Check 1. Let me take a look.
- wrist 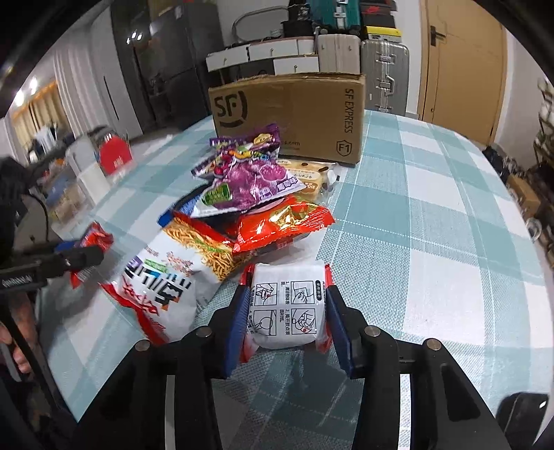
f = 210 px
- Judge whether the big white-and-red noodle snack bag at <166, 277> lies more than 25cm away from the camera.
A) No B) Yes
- A) No
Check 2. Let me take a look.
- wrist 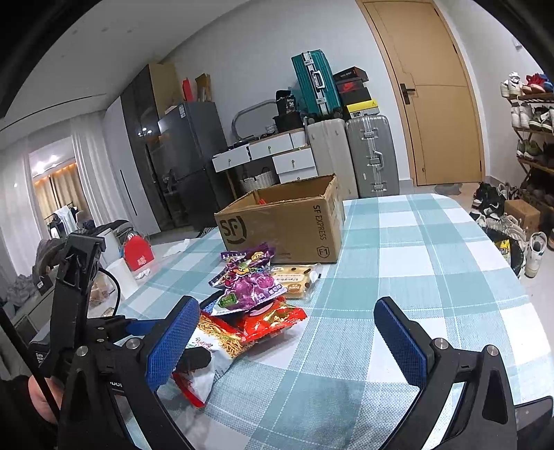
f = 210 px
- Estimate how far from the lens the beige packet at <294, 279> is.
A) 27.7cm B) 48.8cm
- A) 27.7cm
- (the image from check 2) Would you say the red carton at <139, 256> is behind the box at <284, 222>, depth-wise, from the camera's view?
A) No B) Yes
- B) Yes
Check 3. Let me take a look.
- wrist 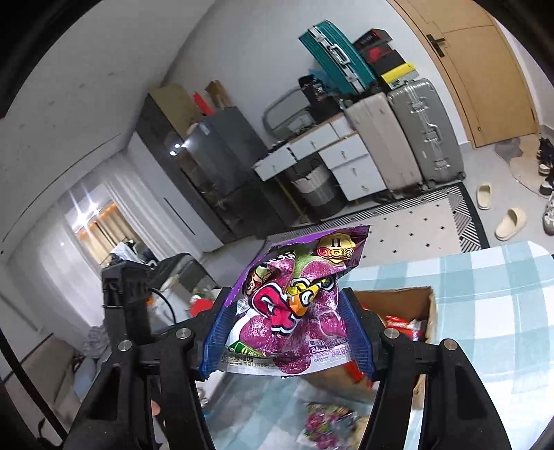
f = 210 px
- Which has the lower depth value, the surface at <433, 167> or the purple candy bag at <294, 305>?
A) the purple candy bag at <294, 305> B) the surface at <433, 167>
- A) the purple candy bag at <294, 305>
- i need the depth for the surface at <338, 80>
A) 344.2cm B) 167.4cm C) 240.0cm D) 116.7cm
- D) 116.7cm
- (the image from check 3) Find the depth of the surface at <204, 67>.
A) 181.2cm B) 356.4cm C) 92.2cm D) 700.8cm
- A) 181.2cm
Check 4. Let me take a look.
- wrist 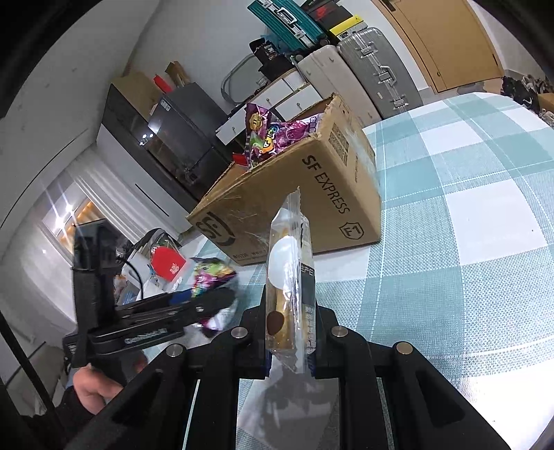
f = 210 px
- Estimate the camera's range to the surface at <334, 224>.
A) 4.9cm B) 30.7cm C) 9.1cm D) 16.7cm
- D) 16.7cm
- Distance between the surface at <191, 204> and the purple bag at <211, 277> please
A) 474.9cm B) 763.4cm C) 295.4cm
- C) 295.4cm
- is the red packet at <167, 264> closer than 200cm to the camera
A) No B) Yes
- B) Yes
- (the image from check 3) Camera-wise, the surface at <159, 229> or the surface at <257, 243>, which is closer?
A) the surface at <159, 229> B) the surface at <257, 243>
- B) the surface at <257, 243>
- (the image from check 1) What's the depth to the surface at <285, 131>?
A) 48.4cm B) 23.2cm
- B) 23.2cm
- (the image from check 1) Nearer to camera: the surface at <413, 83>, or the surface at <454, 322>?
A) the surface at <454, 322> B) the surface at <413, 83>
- A) the surface at <454, 322>
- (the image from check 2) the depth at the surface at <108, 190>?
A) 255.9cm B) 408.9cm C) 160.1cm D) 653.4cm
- A) 255.9cm
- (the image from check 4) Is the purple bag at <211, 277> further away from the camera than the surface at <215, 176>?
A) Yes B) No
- B) No
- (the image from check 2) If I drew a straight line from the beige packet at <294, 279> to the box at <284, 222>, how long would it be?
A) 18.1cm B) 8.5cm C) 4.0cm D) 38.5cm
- B) 8.5cm
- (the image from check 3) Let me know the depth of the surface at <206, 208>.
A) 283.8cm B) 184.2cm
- A) 283.8cm
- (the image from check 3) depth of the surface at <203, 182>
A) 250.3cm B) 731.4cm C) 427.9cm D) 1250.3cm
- A) 250.3cm
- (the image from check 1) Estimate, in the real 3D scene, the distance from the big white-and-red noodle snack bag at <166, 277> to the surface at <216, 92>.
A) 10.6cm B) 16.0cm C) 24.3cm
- C) 24.3cm
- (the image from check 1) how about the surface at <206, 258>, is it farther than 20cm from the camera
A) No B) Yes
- A) No
